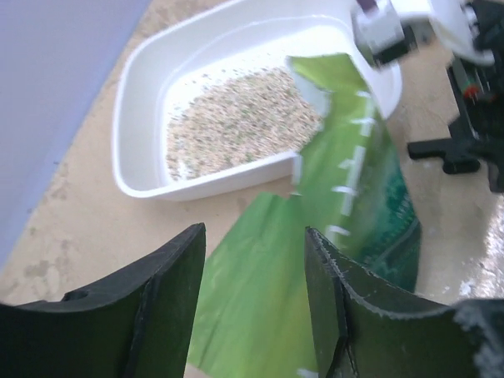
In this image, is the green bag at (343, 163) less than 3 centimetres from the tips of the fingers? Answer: no
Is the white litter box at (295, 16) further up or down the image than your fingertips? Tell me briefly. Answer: The white litter box at (295, 16) is further up in the image.
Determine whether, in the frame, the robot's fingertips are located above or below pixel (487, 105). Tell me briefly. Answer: The robot's fingertips appear below pixel (487, 105) in the frame.
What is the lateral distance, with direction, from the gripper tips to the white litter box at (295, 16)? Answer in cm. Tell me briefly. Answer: 4.6 centimetres to the right, approximately.
